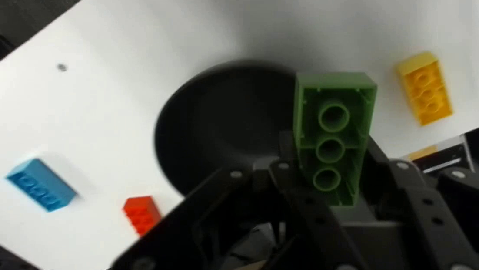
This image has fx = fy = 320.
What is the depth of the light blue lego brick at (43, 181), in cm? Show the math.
True size ≈ 4.1 cm
Edge pixels: (31, 197), (52, 171)
Apparent size = sqrt((52 - 31)^2 + (197 - 171)^2) = 33 px
Distance from the camera = focal length * true size / apparent size = 320 * 4.1 / 33 = 39.8 cm
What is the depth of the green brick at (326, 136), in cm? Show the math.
True size ≈ 3.4 cm
Edge pixels: (293, 133), (367, 141)
Apparent size = sqrt((367 - 293)^2 + (141 - 133)^2) = 74 px
Distance from the camera = focal length * true size / apparent size = 320 * 3.4 / 74 = 14.7 cm
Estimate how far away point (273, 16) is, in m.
0.276
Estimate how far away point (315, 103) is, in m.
0.145
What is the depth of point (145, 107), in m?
0.329
